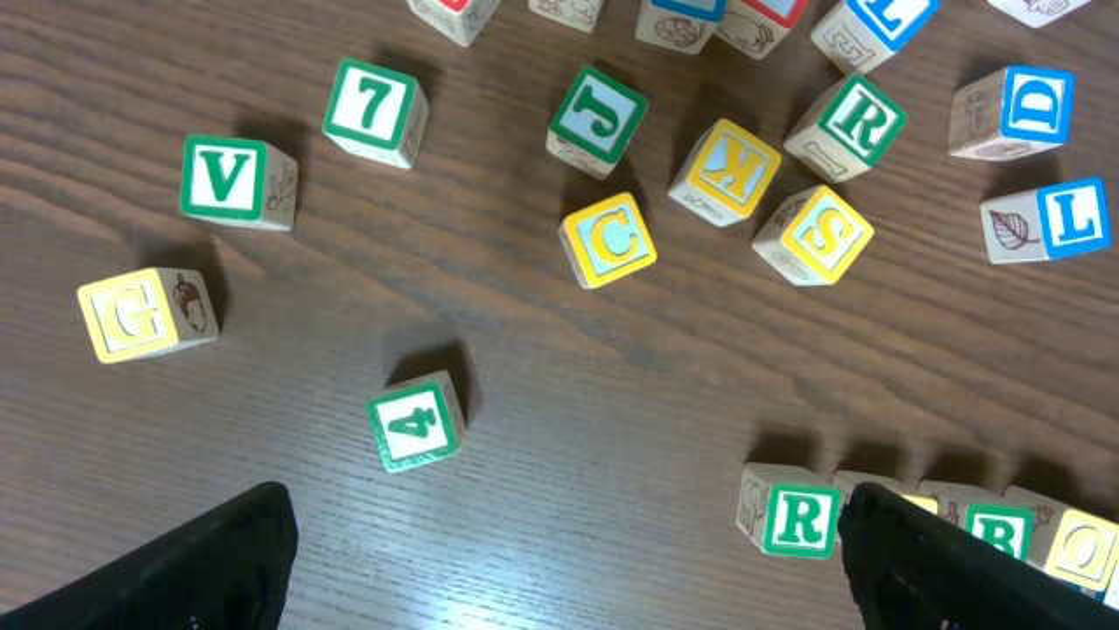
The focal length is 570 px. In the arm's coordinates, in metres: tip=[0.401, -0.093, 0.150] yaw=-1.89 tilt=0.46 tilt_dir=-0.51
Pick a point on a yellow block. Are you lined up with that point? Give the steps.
Yellow block: at (604, 233)
Where the gripper would land: (525, 390)
Offset right in the image: about 0.028 m
Offset up in the image: about 0.065 m
Image right, in the arm's axes = (cos(yaw), sin(yaw)) = (cos(-1.89), sin(-1.89)) = (-0.314, -0.949)
Image up, in the arm's axes = (-sin(yaw), cos(yaw)) = (0.949, -0.314)
Move = offset right * image right + offset up * image up = 0.028 * (-0.314, -0.949) + 0.065 * (0.949, -0.314) = (0.053, -0.047) m
New position = tip + move = (0.401, -0.093) + (0.053, -0.047) = (0.454, -0.140) m
Length of the move = sqrt(0.053^2 + (-0.047)^2) = 0.071 m
Lined up (within 0.02 m)? 0.071 >= 0.02, so no
